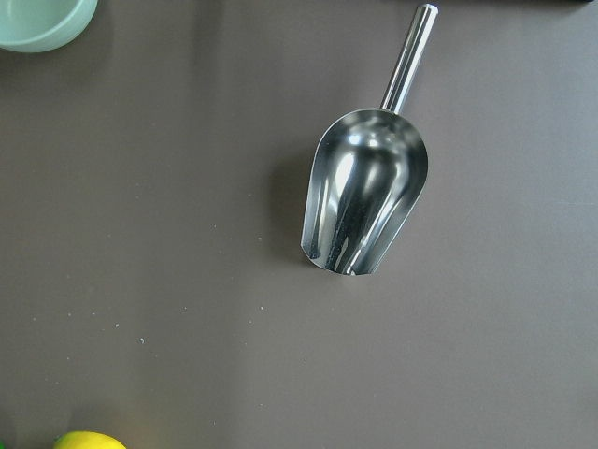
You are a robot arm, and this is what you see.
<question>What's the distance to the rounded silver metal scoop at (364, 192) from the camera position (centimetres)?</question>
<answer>Its depth is about 37.8 cm.</answer>
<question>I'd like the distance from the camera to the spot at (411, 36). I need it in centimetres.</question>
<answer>Its depth is about 35.5 cm.</answer>
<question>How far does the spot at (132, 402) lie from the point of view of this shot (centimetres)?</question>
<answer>About 39.0 cm.</answer>
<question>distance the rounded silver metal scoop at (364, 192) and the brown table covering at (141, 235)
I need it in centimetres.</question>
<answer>About 20.8 cm apart.</answer>
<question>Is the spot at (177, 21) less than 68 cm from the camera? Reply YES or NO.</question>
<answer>YES.</answer>
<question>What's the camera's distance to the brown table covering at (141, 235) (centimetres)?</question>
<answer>That's 40.0 cm.</answer>
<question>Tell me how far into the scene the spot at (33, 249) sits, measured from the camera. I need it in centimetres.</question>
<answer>It's roughly 40.0 cm from the lens.</answer>
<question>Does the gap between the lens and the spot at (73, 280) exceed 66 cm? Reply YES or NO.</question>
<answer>NO.</answer>
